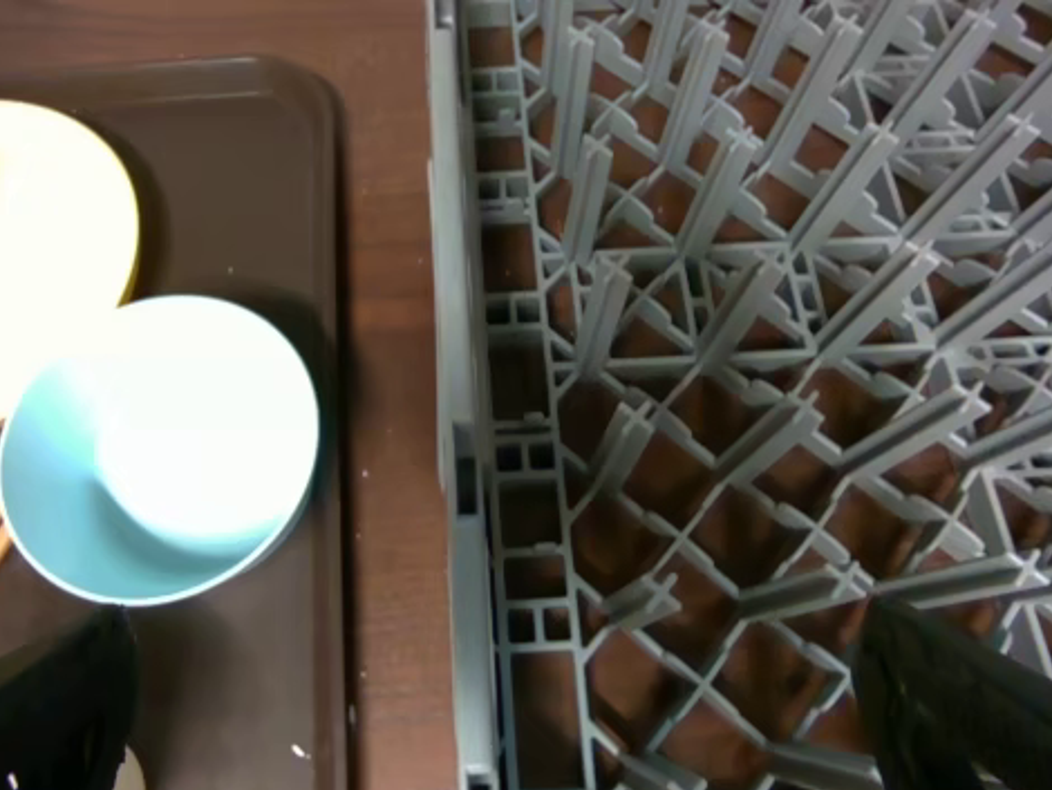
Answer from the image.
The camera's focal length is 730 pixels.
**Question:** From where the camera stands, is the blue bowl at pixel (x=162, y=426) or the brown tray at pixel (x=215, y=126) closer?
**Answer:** blue bowl

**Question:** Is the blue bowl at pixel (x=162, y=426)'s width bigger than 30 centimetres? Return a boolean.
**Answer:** False

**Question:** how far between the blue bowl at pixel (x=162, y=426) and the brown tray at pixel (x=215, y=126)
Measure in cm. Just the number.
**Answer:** 17.1

